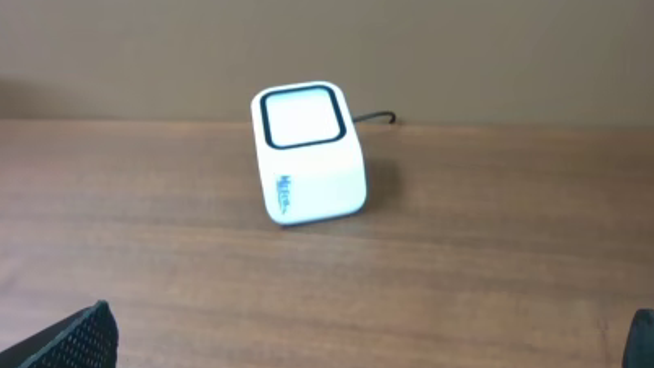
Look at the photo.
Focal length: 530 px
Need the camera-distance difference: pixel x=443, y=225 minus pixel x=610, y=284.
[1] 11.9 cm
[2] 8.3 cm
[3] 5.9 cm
[2]
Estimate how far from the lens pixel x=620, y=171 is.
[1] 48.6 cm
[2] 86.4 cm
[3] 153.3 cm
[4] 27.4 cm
[1]
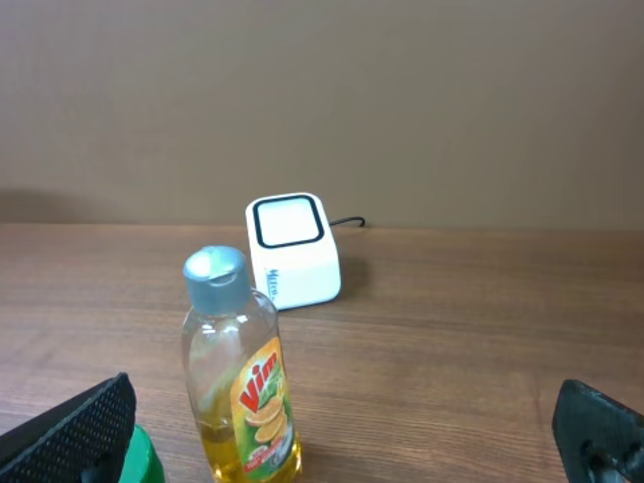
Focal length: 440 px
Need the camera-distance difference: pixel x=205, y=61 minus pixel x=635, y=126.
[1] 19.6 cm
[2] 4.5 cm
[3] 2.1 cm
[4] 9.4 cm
[4]
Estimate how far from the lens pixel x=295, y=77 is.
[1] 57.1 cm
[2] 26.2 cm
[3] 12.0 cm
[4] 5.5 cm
[1]
